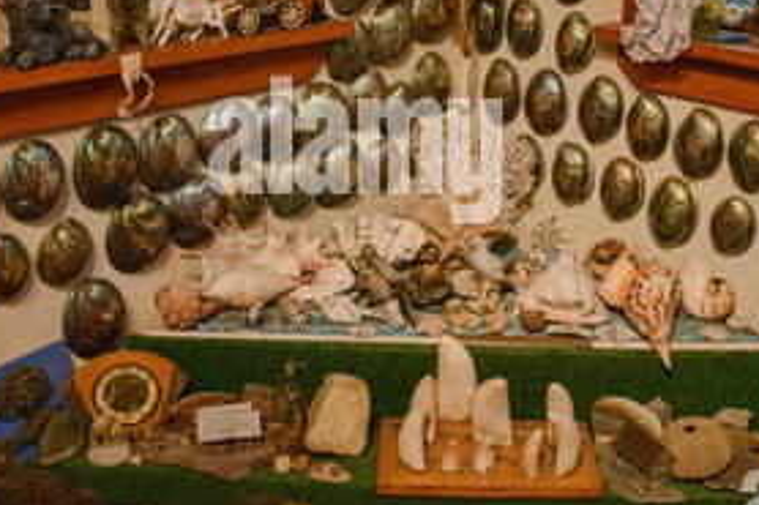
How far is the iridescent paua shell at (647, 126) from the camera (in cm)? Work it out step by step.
Endpoints: (647, 92), (647, 161)
Physical span ≈ 19.5 cm
Span in the image = 161 − 92 = 69 px
Focal length ≈ 1040 px
Distance = focal length × physical span ÷ span in the image = 1040 × 19.5 ÷ 69 = 293.9 cm
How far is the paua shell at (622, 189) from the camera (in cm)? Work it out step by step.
Endpoints: (622, 155), (622, 222)
Physical span ≈ 19.6 cm
Span in the image = 222 − 155 = 67 px
Distance = focal length × physical span ÷ span in the image = 1040 × 19.6 ÷ 67 = 304.2 cm
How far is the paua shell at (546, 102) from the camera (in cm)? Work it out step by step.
Endpoints: (546, 68), (546, 135)
Physical span ≈ 20.7 cm
Span in the image = 135 − 68 = 67 px
Distance = focal length × physical span ÷ span in the image = 1040 × 20.7 ÷ 67 = 321.3 cm
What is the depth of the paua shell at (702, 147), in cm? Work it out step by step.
Endpoints: (698, 107), (698, 180)
Physical span ≈ 19.8 cm
Span in the image = 180 − 107 = 73 px
Distance = focal length × physical span ÷ span in the image = 1040 × 19.8 ÷ 73 = 282.1 cm
